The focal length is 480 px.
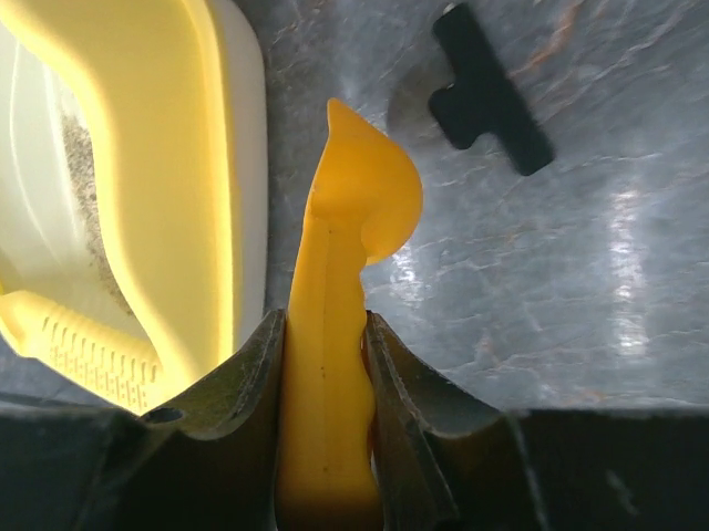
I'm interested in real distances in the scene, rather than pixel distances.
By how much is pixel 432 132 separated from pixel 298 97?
0.096 meters

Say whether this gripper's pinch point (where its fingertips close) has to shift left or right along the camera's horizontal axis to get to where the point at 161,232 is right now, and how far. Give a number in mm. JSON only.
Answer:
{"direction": "left", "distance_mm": 98}

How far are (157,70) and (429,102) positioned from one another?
0.154 m

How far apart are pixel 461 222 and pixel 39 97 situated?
0.402m

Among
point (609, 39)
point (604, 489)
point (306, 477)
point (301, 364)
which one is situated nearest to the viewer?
point (604, 489)

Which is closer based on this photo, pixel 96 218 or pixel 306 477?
pixel 306 477

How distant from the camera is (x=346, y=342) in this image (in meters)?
0.124

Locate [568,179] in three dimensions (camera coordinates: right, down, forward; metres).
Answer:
(0.121, -0.049, 0.276)

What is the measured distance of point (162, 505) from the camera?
44mm

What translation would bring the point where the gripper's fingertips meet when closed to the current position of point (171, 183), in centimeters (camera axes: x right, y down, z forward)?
(-8.9, -6.2, 10.2)

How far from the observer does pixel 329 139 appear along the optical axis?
19.3 cm

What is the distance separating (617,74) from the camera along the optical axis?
248mm

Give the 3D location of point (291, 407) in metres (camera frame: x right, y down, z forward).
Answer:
(-0.014, 0.033, 0.109)

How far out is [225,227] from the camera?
284 mm

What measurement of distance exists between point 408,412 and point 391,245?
0.390 ft

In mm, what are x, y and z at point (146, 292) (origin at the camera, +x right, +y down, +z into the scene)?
(-119, 15, 267)

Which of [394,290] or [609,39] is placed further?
[394,290]

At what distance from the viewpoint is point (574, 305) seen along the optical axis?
302 mm

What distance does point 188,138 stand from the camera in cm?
25.1

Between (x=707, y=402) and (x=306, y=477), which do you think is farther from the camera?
(x=707, y=402)

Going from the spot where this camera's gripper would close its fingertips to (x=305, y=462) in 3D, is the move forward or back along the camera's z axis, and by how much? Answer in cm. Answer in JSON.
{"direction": "back", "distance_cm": 5.1}

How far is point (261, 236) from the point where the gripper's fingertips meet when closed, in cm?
21.4

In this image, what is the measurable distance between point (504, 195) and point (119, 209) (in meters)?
0.218

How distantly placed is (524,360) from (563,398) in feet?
0.121

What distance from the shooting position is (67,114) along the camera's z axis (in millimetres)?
422

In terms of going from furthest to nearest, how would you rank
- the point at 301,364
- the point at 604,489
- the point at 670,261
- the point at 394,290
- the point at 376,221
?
the point at 394,290 → the point at 670,261 → the point at 376,221 → the point at 301,364 → the point at 604,489

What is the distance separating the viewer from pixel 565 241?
0.289 metres
